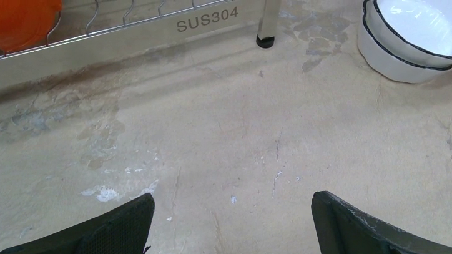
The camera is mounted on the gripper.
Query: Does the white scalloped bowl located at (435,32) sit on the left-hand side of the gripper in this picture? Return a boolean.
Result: False
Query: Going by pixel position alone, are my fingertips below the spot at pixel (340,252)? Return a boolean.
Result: False
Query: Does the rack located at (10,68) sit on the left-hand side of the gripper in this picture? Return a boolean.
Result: True
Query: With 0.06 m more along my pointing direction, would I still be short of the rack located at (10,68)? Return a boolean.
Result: True
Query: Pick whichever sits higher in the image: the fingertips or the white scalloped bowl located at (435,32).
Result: The white scalloped bowl located at (435,32)
